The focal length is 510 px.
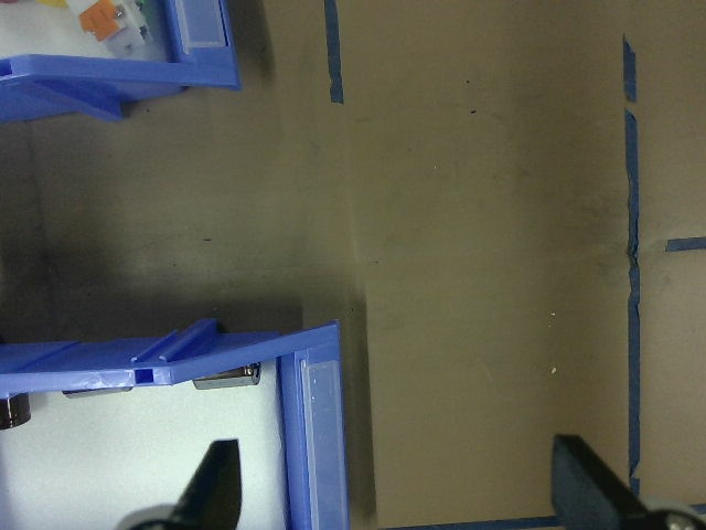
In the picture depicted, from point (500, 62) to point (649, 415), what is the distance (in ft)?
1.072

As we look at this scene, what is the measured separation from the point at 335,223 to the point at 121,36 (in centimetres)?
21.0

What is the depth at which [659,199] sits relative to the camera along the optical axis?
1.385 feet

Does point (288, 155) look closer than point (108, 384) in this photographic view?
No

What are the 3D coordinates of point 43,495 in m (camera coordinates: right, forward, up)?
(-0.268, 0.433, -0.197)

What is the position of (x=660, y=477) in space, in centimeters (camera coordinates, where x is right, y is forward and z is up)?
(26.8, 44.9, -18.9)

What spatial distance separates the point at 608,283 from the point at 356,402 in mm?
235

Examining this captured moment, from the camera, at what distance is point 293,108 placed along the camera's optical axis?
0.410 m

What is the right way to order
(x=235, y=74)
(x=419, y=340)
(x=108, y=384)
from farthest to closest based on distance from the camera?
(x=419, y=340) > (x=235, y=74) > (x=108, y=384)

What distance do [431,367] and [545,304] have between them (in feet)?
0.359

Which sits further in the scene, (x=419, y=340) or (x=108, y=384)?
(x=419, y=340)

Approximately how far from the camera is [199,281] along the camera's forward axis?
425 mm

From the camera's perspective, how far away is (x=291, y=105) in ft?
1.346

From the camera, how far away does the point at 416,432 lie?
0.442 meters

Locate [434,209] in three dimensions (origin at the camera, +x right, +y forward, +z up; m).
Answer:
(0.063, 0.421, 0.045)

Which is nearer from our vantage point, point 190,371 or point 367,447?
point 190,371

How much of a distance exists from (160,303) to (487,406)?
0.955 ft

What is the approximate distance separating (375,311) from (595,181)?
0.691 ft

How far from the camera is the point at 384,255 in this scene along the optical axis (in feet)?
1.393

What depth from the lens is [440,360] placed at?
1.427 ft

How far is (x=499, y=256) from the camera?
42.6 centimetres

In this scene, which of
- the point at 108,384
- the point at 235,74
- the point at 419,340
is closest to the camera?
the point at 108,384

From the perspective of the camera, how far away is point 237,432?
1.407 feet
